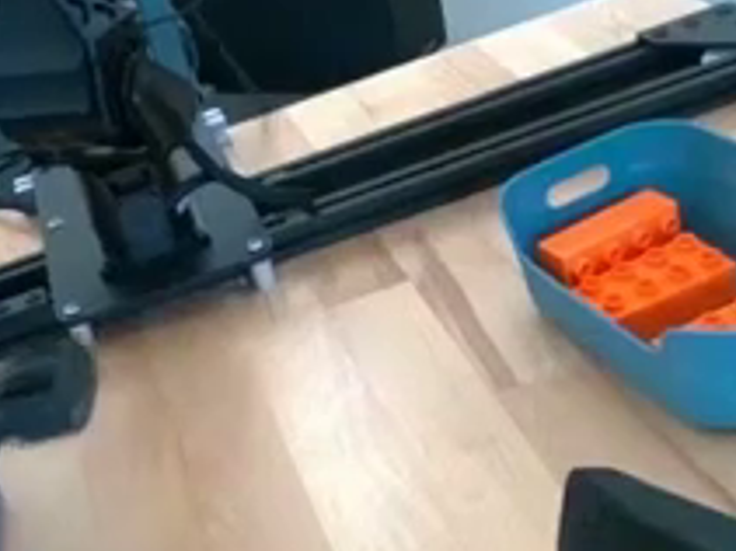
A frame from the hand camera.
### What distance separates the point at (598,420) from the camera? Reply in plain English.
From the viewpoint of this photo, the point at (598,420) is 502 mm away.

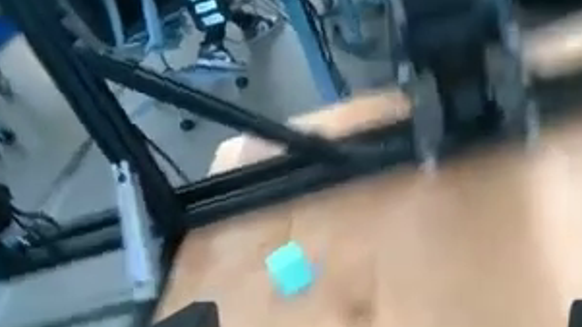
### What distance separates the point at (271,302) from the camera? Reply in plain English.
From the viewpoint of this photo, the point at (271,302) is 574 mm away.

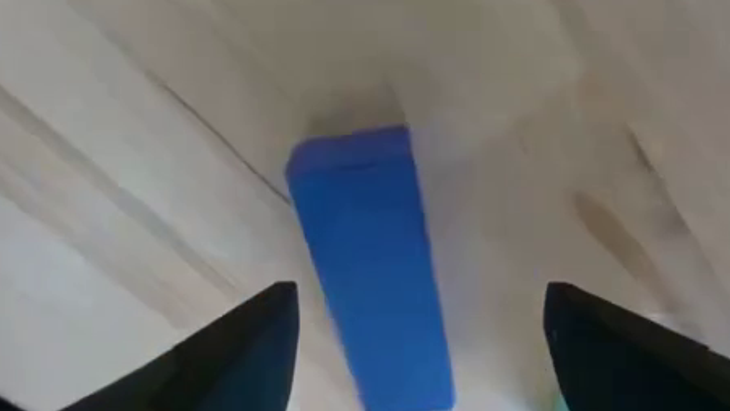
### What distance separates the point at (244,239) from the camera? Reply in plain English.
From the viewpoint of this photo, the point at (244,239) is 132 mm away.

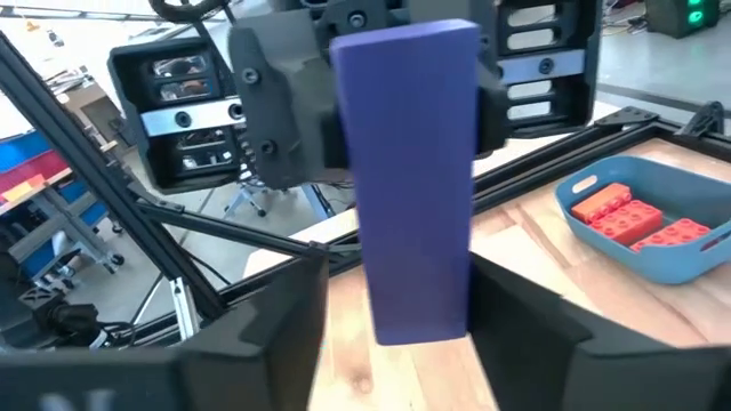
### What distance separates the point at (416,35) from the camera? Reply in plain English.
From the viewpoint of this photo, the point at (416,35) is 69 mm away.

